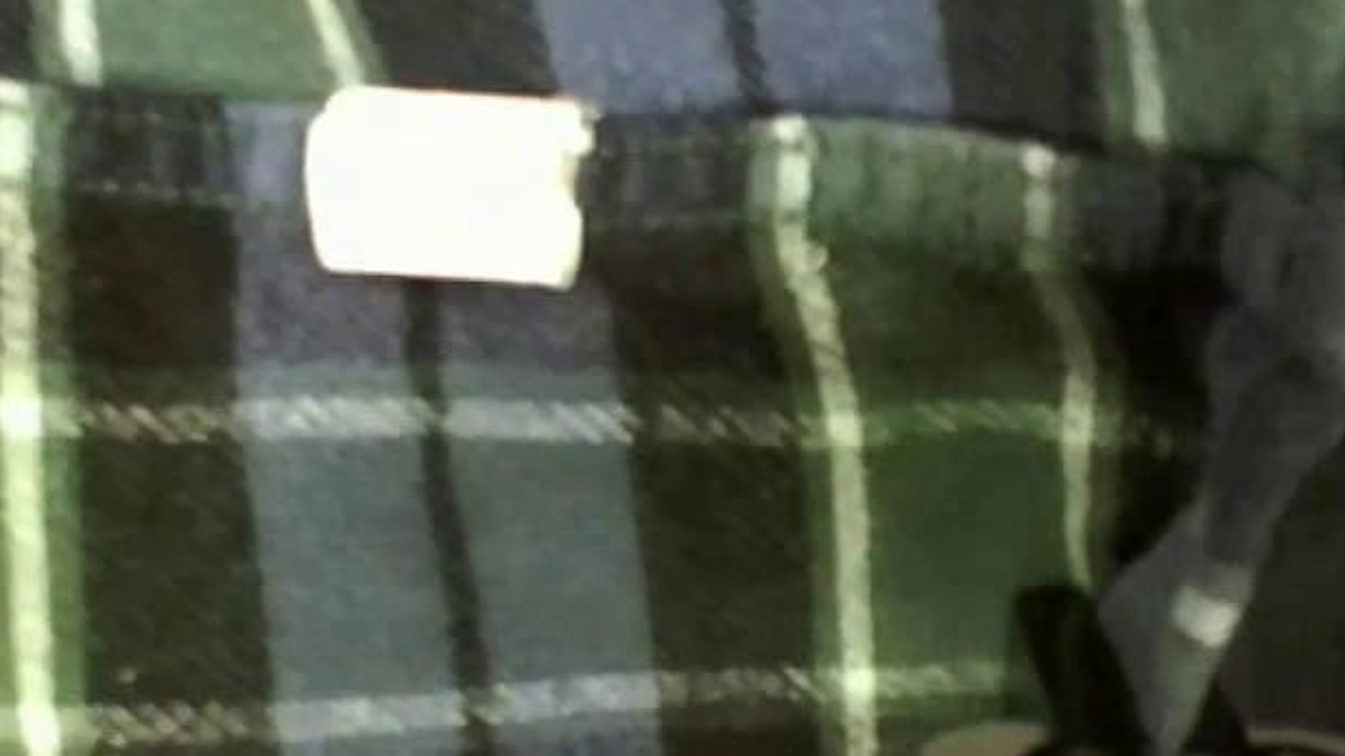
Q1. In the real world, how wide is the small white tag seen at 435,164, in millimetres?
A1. 18 mm

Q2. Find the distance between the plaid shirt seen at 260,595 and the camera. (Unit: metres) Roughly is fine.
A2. 0.16 m

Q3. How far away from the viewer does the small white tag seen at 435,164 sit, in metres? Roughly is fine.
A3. 0.15 m

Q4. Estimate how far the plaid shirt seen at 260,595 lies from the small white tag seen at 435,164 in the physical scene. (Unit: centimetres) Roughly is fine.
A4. 5 cm

